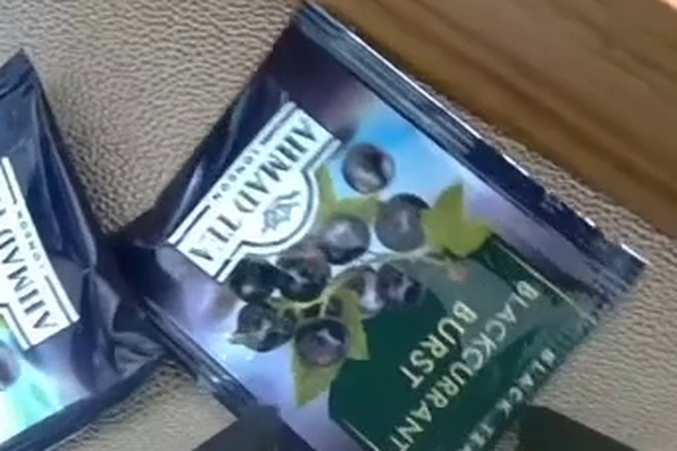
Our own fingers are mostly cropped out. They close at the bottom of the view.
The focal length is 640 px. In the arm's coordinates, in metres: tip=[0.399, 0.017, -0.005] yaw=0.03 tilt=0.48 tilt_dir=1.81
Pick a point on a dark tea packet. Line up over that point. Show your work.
Dark tea packet: at (383, 339)
Where the gripper would land: (410, 432)
Offset right in the picture: about -0.005 m
Offset up in the picture: about 0.016 m
Picture right, in the arm's axes = (cos(yaw), sin(yaw)) = (cos(0.03), sin(0.03)) = (1.000, 0.030)
Picture up, in the arm's axes = (-sin(yaw), cos(yaw)) = (-0.030, 1.000)
Move = offset right * picture right + offset up * picture up = -0.005 * (1.000, 0.030) + 0.016 * (-0.030, 1.000) = (-0.005, 0.016) m
Target = tip + move = (0.399, 0.017) + (-0.005, 0.016) = (0.394, 0.033) m
Length of the move = sqrt((-0.005)^2 + 0.016^2) = 0.017 m
Lined up to begin with (within 0.02 m)? 0.017 < 0.02, so yes
